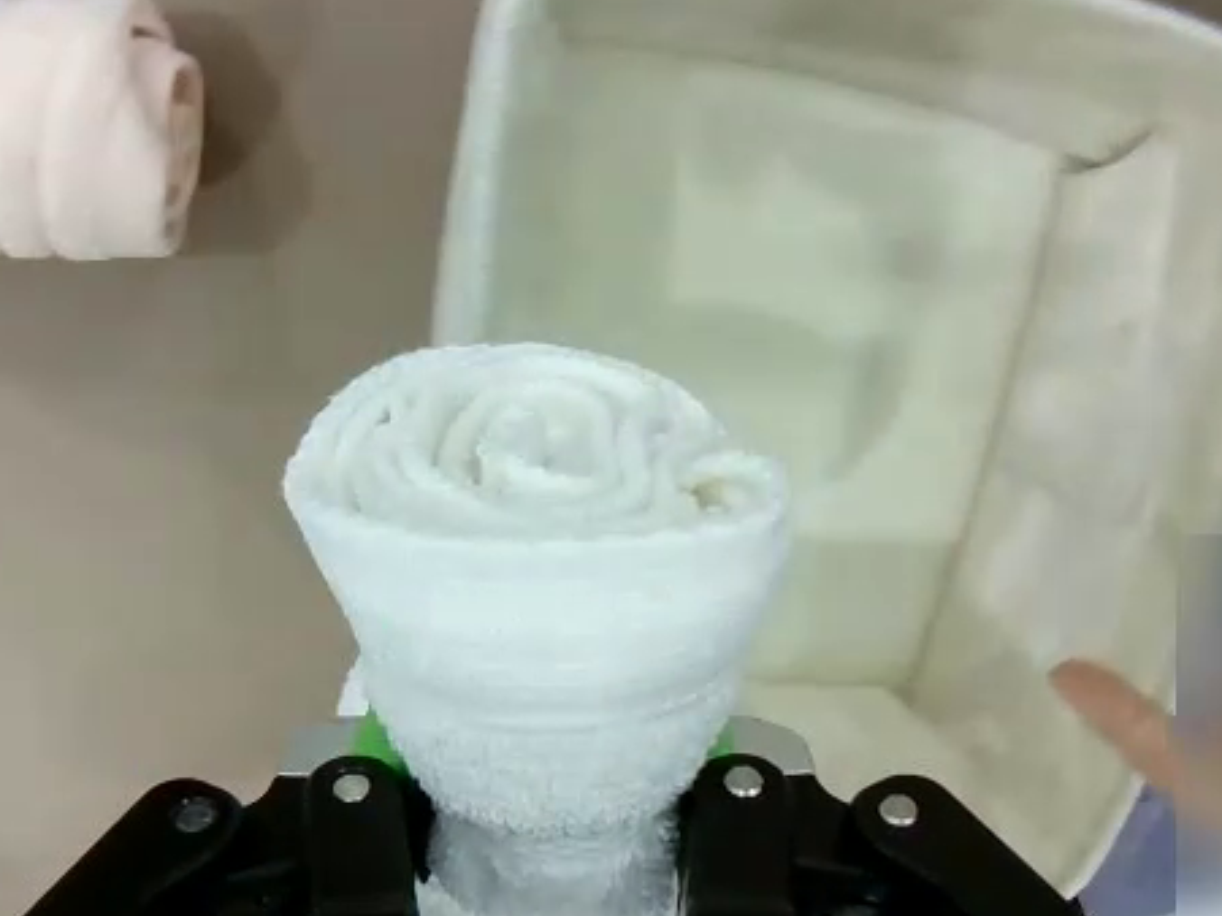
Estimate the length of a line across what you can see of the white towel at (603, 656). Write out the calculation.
Real size: about 4.6 cm
Opposite edges: (383, 723), (762, 608)
Apparent size = sqrt((762 - 383)^2 + (723 - 608)^2) = 396 px
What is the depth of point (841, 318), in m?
0.323
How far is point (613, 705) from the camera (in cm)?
10.4
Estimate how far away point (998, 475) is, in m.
0.340
